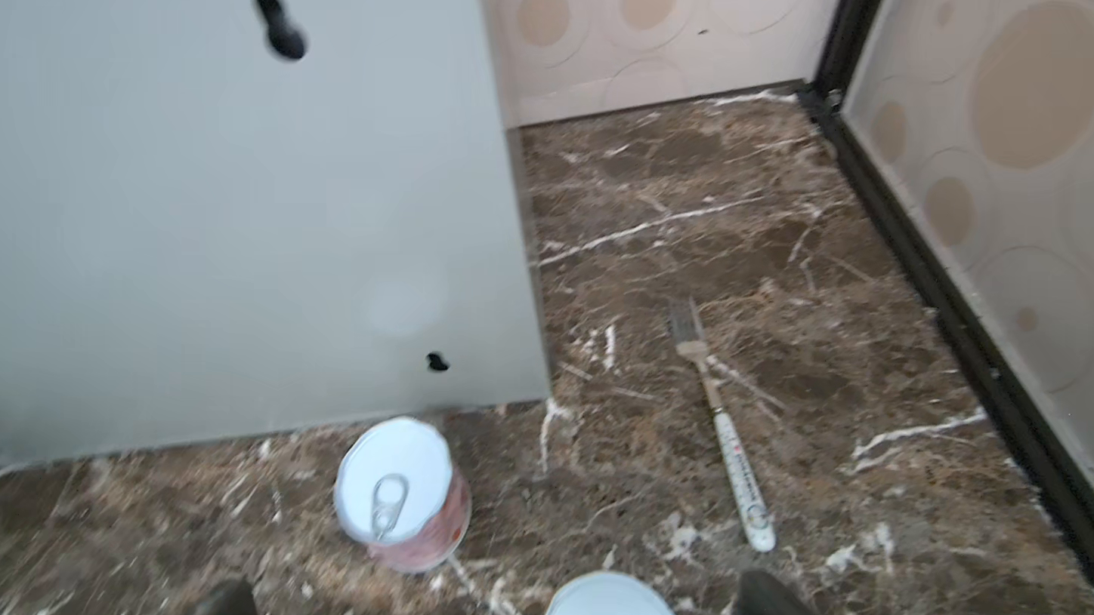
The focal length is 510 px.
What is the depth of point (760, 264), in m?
0.430
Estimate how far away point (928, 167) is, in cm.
46.8
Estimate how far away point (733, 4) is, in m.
0.538
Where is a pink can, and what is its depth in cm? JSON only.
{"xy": [402, 492], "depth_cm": 31.1}
